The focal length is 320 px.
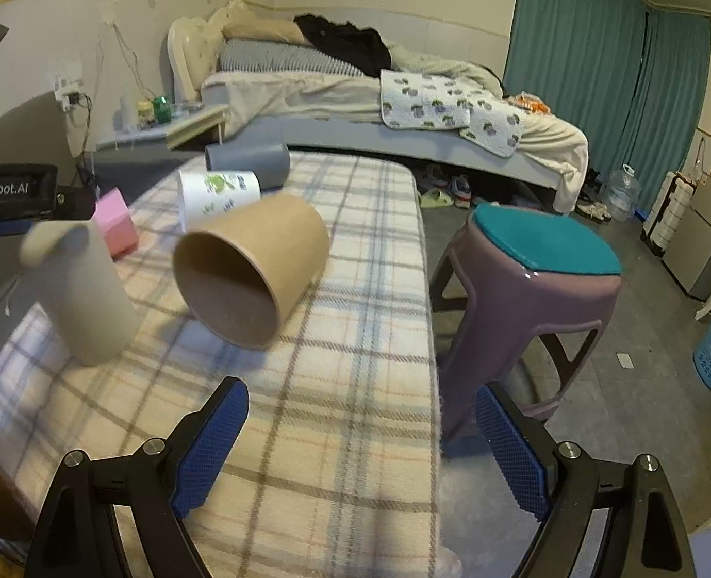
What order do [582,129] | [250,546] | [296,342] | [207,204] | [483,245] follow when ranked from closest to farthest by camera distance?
[250,546], [296,342], [207,204], [483,245], [582,129]

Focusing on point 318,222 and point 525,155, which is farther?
point 525,155

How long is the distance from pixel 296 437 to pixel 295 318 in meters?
0.093

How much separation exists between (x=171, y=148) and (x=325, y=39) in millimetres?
988

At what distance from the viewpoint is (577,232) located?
503 millimetres

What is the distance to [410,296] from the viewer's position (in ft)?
0.854

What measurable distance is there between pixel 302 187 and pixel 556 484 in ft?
1.357

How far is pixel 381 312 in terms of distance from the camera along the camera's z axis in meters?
0.244

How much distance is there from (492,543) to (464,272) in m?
0.591

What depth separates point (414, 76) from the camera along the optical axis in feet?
4.111

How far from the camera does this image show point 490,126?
1.198 meters

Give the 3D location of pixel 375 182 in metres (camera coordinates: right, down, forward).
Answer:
(0.028, -0.154, 0.441)

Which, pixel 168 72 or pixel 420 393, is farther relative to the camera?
pixel 168 72

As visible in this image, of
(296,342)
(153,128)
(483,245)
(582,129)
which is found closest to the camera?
(296,342)

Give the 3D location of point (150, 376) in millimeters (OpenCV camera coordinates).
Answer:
(-141, 59, 179)

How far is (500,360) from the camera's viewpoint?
47.4 centimetres

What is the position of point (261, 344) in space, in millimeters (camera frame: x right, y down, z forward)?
(-61, 36, 197)

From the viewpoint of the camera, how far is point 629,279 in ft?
4.275

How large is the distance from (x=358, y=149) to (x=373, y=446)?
1.384 meters

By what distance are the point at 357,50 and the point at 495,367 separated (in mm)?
1557

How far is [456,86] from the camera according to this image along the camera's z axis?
1224 mm

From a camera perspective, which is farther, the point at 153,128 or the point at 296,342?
the point at 153,128

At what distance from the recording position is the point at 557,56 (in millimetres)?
1883
